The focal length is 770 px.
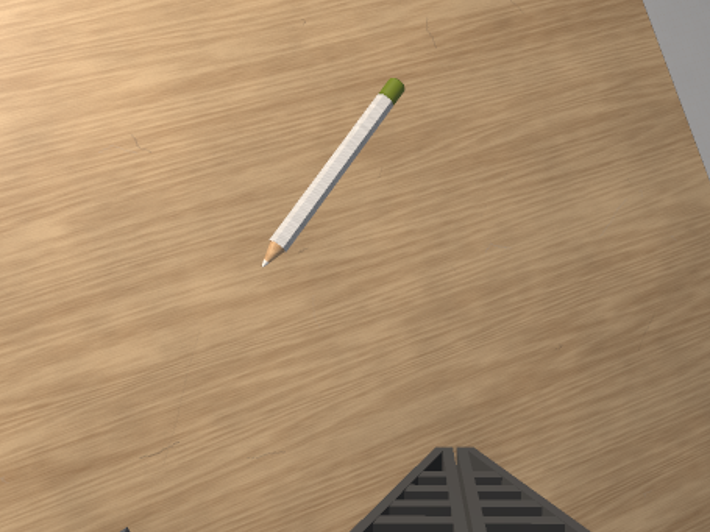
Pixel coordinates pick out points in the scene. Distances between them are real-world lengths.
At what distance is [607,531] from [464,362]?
0.384ft

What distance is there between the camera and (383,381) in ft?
1.259

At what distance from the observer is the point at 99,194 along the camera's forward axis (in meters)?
0.367

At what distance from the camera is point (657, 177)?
434mm

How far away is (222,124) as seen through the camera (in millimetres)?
384

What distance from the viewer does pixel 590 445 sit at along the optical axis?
402 mm

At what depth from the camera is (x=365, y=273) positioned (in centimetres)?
38.9

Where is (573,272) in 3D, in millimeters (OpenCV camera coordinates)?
(119, 3, 414)

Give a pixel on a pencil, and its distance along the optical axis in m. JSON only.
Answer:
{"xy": [333, 170], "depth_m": 0.383}

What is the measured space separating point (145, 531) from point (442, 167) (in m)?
0.229

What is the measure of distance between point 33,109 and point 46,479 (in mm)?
169

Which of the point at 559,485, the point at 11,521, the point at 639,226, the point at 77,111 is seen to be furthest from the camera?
the point at 639,226

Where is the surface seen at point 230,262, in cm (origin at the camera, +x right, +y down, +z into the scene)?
(-6.0, -0.2, 37.6)

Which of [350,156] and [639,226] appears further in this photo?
[639,226]

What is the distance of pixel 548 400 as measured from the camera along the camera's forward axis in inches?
15.79

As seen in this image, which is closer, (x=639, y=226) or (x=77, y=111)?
(x=77, y=111)

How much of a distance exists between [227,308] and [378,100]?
0.130 meters

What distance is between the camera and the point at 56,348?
35.4 cm
